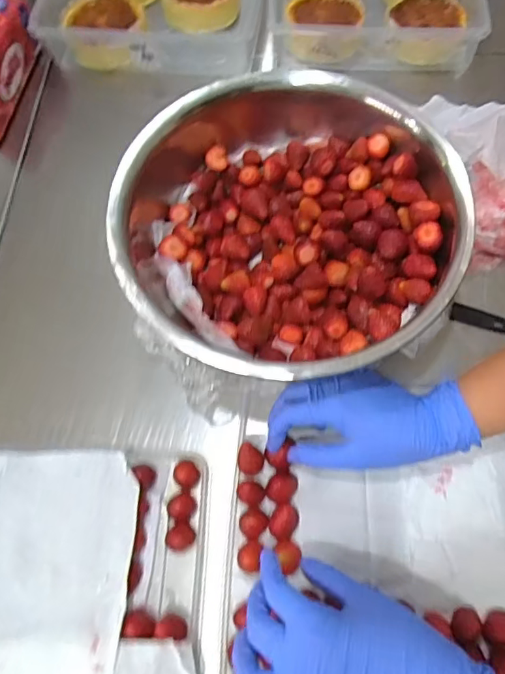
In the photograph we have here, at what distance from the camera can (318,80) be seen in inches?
19.09

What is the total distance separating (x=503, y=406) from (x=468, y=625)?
171 millimetres

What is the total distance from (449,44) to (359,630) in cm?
63.9

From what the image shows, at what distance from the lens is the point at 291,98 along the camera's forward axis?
1.880ft

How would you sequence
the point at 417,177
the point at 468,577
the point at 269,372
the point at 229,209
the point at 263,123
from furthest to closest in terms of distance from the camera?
the point at 263,123, the point at 229,209, the point at 417,177, the point at 468,577, the point at 269,372

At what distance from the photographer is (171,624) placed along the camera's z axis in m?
0.43

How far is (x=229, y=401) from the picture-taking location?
50.8 centimetres

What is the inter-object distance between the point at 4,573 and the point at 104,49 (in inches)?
22.80

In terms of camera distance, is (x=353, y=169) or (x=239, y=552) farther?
(x=353, y=169)

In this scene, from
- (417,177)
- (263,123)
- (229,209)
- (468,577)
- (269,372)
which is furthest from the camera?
(263,123)

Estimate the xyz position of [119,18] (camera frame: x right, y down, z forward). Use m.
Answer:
(-0.184, -0.442, 0.673)

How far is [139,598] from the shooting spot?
17.77 inches

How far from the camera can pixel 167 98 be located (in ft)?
2.15

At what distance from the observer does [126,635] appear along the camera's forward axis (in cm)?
42.3

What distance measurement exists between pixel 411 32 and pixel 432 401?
47.6cm

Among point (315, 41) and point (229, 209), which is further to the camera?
point (315, 41)

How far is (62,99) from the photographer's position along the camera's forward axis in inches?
27.78

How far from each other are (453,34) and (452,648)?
63.8cm

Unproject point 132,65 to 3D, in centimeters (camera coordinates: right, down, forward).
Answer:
(-15.8, -35.8, 64.5)

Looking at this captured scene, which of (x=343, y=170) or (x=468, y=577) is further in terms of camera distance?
(x=343, y=170)

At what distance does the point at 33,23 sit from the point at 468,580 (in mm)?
776

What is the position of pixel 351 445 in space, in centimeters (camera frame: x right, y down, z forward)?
(8.2, 8.6, 42.2)

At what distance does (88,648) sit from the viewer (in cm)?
41.9
